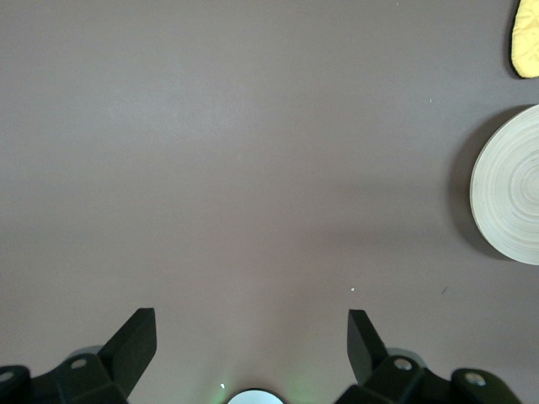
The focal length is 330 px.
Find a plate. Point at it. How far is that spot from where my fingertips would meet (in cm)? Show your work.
Where the fingertips would meet: at (251, 328), depth ≈ 16.4 cm
Plate: at (504, 187), depth ≈ 61.2 cm
Forward = object depth − fingertip depth = 61.2 − 16.4 = 44.8 cm
Right of the fingertips ≈ 44.9 cm
Down from the fingertips ≈ -9.7 cm
Total distance = √(forward² + right² + down²) = √(44.8² + 44.9² + (-9.7)²) = 64.2 cm
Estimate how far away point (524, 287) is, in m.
0.66
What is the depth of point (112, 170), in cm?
64.2
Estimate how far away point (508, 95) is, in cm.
59.5
